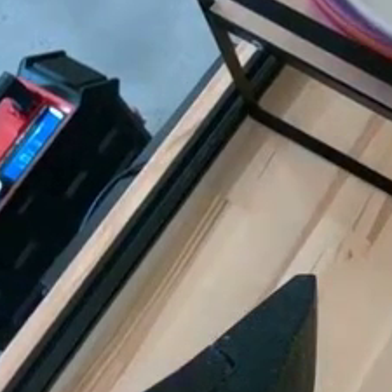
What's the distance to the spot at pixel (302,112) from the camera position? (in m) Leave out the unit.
0.450
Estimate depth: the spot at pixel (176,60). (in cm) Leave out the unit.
150.3
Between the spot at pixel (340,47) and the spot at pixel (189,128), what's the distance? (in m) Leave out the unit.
0.217
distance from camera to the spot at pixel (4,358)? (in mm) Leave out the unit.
440
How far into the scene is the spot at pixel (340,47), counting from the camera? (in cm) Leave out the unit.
26.0
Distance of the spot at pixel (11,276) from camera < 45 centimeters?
No.
